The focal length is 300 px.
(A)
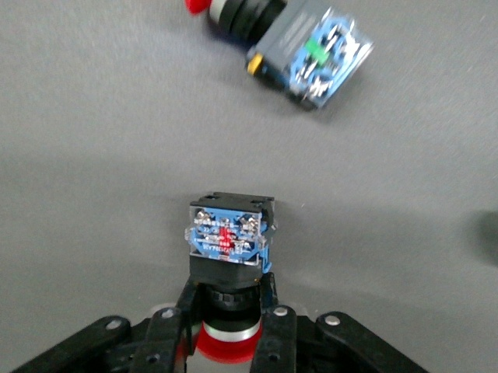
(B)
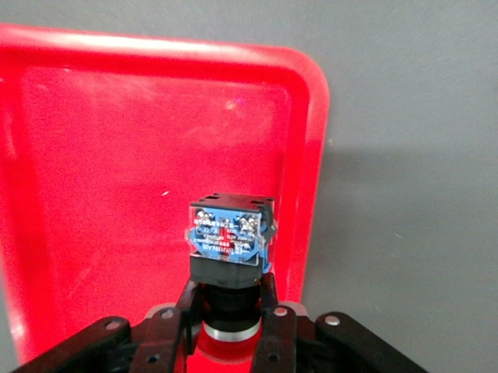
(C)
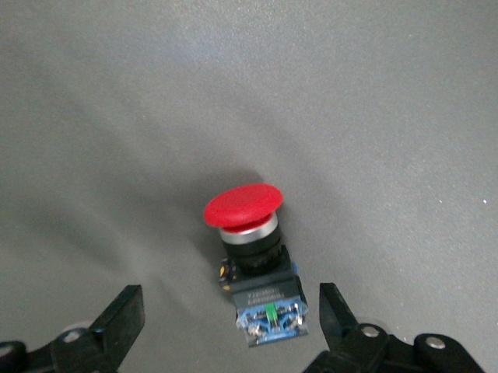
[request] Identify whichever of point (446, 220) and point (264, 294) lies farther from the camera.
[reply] Point (446, 220).
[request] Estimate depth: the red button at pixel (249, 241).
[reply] 13.9 cm.
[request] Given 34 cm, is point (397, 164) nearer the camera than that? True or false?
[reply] True.
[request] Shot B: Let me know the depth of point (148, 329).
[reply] 10.8 cm.
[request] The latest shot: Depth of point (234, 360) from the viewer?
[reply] 19.3 cm.
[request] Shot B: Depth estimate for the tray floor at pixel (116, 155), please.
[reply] 25.7 cm.
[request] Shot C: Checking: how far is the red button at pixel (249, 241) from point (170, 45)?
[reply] 10.2 cm.
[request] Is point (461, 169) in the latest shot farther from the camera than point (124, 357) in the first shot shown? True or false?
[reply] True.
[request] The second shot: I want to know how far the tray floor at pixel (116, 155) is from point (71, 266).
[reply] 12.4 cm.
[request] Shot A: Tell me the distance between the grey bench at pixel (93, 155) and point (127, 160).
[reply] 1.9 cm.
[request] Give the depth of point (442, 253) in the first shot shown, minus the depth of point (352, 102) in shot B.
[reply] -7.8 cm.
